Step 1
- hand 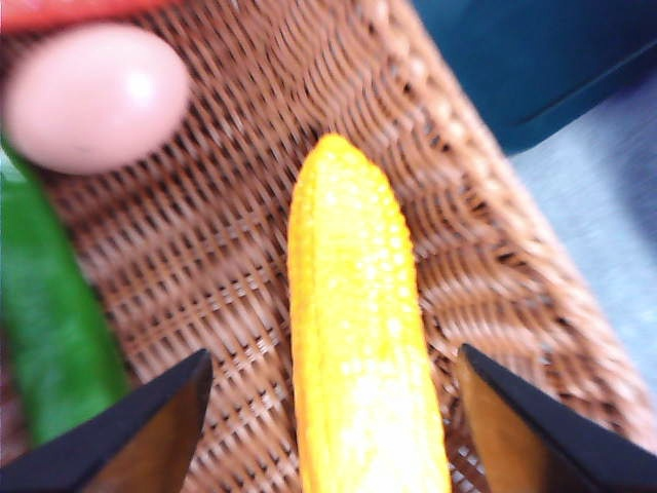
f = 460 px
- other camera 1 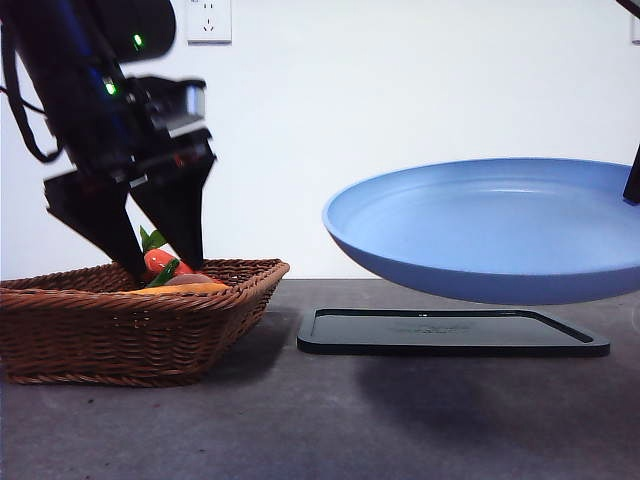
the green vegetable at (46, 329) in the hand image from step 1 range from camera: 0.152 metres
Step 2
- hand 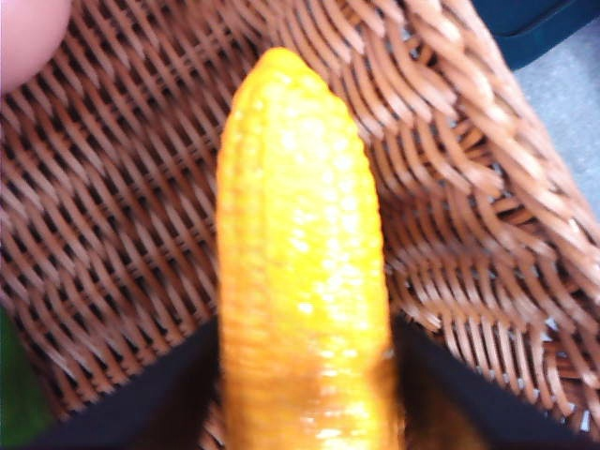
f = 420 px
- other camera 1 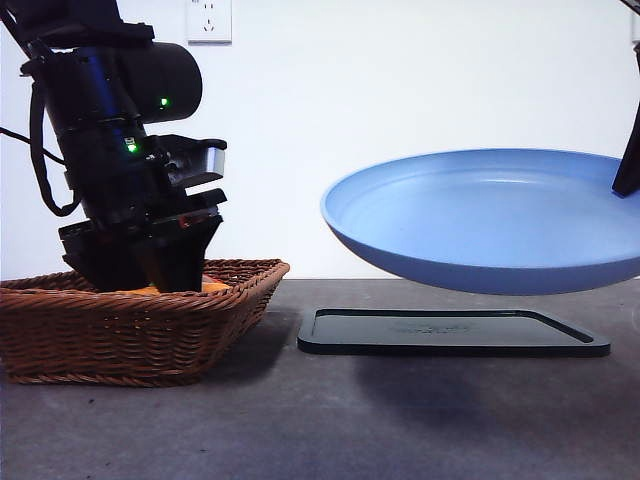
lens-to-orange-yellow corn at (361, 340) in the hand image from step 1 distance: 0.148 metres
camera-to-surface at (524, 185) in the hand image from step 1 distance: 0.211 metres
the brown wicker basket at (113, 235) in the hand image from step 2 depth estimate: 0.140 metres
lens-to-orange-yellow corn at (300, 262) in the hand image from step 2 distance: 0.091 metres
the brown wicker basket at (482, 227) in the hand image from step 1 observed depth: 0.152 metres
